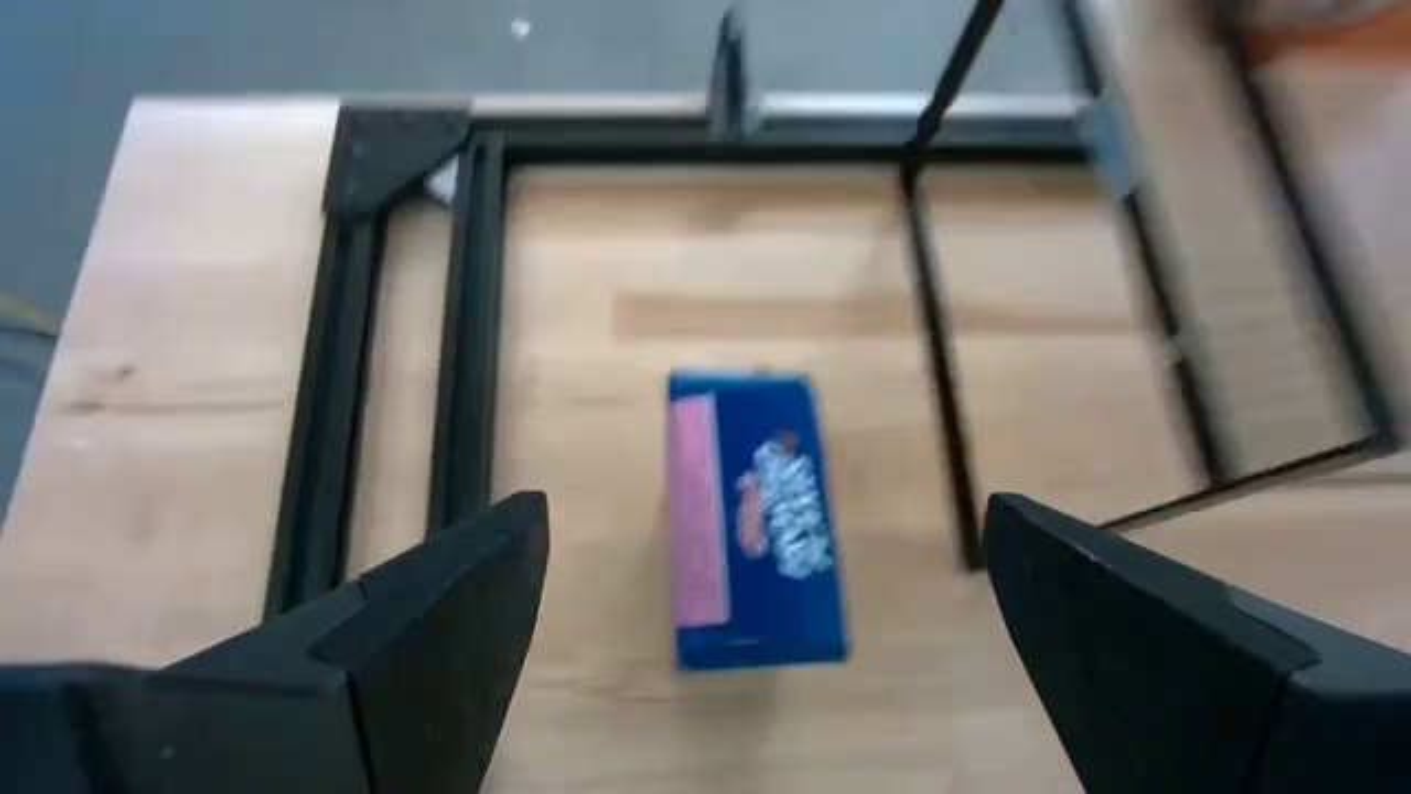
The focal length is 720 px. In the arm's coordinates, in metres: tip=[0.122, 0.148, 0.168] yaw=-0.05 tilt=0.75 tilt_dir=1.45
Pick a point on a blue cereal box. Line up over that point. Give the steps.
Blue cereal box: pixel (757, 519)
Where the gripper would land: (736, 586)
Error right in the picture ≈ 0.005 m
Error up in the picture ≈ 0.016 m
Picture right, in the arm's axes = (cos(yaw), sin(yaw)) = (cos(-0.05), sin(-0.05)) = (0.999, -0.050)
Picture up, in the arm's axes = (-sin(yaw), cos(yaw)) = (0.050, 0.999)
Move = error right · picture right + error up · picture up = 0.005 · (0.999, -0.050) + 0.016 · (0.050, 0.999) = (0.006, 0.016) m
New position = tip + move = (0.122, 0.148) + (0.006, 0.016) = (0.128, 0.164) m
Length of the move = √(0.006² + 0.016²) = 0.017 m
Lined up already (within 0.02 m)? 0.017 < 0.02, so yes
